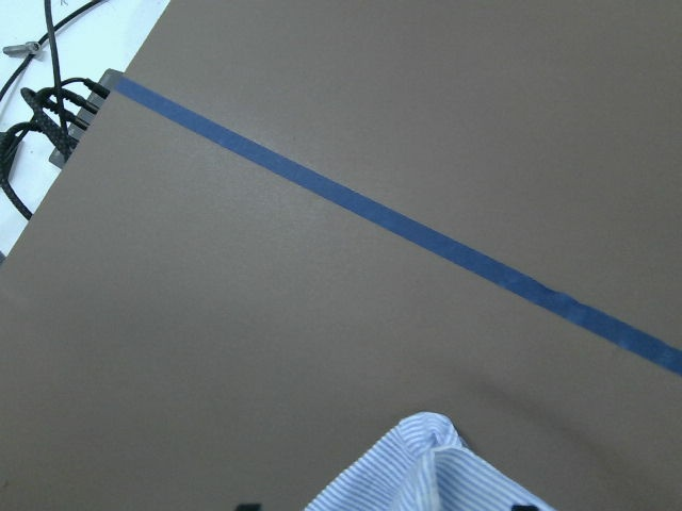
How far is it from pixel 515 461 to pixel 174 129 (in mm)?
252

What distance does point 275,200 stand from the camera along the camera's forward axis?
0.27 metres

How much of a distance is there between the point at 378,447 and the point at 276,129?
0.573ft

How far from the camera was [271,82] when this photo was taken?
0.934 feet

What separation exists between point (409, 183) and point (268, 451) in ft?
0.49

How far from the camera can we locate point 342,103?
271 millimetres

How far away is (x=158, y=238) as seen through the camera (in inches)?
10.94

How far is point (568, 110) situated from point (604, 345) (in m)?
0.11

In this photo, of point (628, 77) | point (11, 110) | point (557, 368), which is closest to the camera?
point (557, 368)

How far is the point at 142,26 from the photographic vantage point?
1.477 feet

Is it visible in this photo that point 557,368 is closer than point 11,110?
Yes

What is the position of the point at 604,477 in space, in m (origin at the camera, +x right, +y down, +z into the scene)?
(0.109, 0.093, 0.203)

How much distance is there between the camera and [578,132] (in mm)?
238

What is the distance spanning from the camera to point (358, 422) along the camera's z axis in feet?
0.76

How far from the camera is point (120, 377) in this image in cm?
26.3

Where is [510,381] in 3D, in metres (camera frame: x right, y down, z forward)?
(0.075, 0.057, 0.220)

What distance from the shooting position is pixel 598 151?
0.23 m

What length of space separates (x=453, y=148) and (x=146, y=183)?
6.90 inches

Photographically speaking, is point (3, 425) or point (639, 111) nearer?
point (639, 111)

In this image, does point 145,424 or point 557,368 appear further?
point 145,424

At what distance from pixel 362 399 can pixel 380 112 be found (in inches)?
5.86

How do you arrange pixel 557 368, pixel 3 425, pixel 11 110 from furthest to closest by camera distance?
pixel 11 110 → pixel 3 425 → pixel 557 368

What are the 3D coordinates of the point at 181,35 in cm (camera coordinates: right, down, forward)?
(-10.0, -13.6, 30.7)
